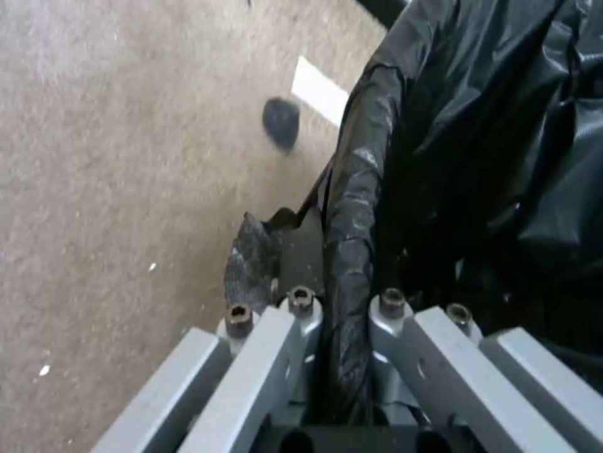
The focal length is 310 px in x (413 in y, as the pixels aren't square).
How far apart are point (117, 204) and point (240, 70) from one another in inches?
7.68

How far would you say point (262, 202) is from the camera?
367 millimetres

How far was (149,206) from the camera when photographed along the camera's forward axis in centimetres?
30.5

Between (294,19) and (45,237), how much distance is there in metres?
0.38

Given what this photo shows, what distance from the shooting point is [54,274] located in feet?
0.85

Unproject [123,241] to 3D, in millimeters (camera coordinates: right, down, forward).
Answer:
(-167, 9, 287)

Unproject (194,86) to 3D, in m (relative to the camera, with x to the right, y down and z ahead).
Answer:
(-0.124, -0.124, 0.357)

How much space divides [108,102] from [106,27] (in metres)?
0.07

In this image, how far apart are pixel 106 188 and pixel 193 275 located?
0.334 ft

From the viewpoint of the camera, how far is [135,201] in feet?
0.99

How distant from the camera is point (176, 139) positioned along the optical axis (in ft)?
1.09

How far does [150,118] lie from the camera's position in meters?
0.33

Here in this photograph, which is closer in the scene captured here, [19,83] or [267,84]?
[19,83]

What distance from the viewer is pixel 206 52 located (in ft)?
1.23

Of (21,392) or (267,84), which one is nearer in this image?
(21,392)

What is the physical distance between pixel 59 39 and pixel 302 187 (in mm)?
279

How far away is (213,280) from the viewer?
0.32m

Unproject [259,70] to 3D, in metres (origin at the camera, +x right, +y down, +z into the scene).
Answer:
(-0.054, -0.158, 0.406)

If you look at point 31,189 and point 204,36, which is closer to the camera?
point 31,189

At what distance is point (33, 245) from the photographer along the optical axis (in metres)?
0.26

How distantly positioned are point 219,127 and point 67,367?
0.23 m
